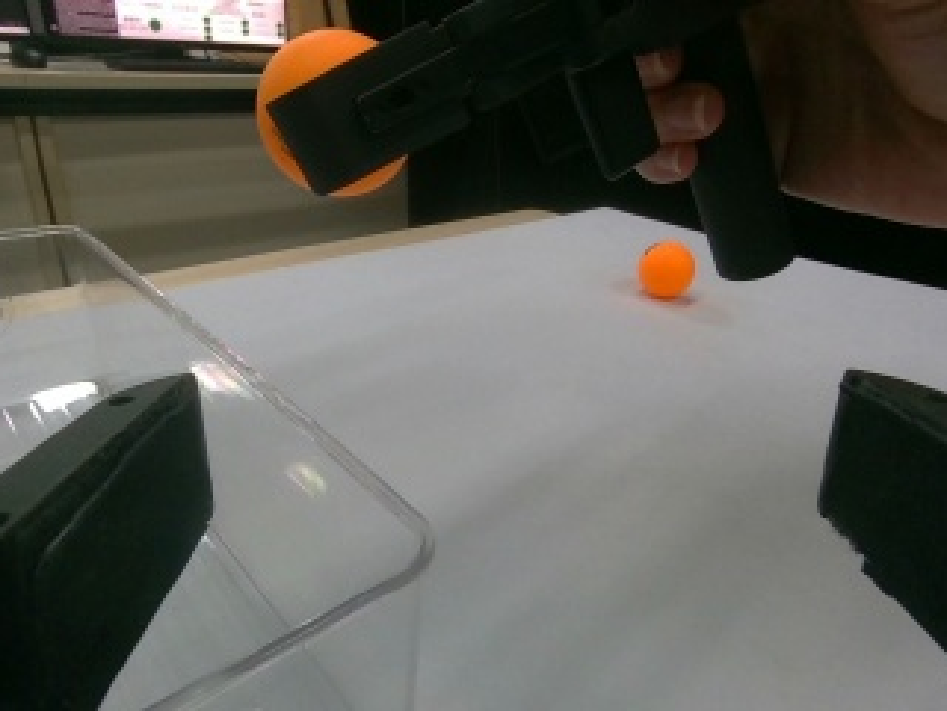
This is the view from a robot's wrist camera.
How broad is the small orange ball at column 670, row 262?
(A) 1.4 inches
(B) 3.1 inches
A
